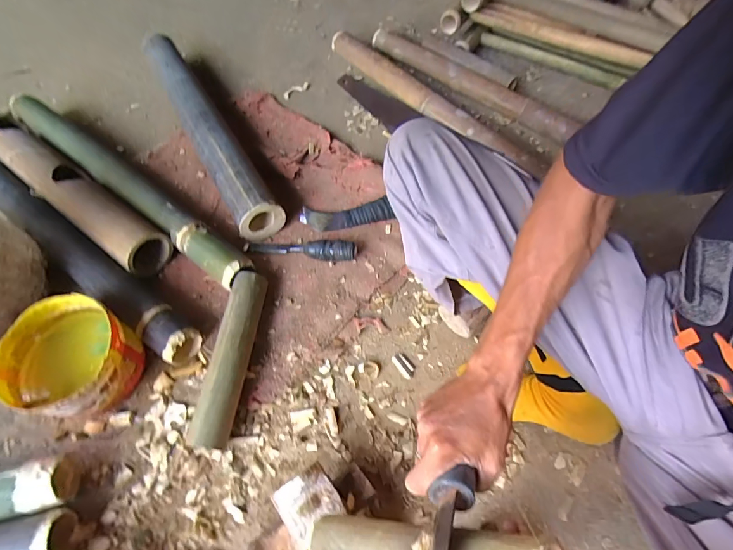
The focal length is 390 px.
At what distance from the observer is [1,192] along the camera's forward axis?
67.7 cm

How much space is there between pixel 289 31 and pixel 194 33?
1.128 feet

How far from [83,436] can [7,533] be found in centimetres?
12.1

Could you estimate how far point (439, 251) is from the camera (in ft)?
1.50

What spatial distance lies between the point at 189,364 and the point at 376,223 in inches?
15.17

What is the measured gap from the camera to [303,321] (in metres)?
0.62

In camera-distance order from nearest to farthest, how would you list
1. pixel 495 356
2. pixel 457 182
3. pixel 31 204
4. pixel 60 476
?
pixel 495 356, pixel 457 182, pixel 60 476, pixel 31 204

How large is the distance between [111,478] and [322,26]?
3.654ft

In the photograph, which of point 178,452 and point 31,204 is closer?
point 178,452

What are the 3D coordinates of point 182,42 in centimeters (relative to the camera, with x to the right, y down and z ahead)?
(-47.6, -60.2, 100.8)

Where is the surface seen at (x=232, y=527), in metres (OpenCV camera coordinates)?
(-0.169, 0.320, 0.492)

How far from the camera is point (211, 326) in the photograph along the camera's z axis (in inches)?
24.52

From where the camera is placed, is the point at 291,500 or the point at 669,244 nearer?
the point at 291,500

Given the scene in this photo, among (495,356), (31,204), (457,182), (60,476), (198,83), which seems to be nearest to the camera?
(495,356)

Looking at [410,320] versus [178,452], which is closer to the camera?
[178,452]

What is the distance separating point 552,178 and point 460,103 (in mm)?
606

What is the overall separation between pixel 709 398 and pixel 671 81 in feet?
0.85

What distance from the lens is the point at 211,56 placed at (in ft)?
3.32

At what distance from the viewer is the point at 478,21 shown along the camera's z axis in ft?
2.93

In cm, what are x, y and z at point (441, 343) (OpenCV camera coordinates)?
(12.0, 10.9, 61.9)

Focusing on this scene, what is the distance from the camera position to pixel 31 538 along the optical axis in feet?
1.43

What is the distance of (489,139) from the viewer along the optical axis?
75.9cm

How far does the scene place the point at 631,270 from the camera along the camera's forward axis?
39.3 cm
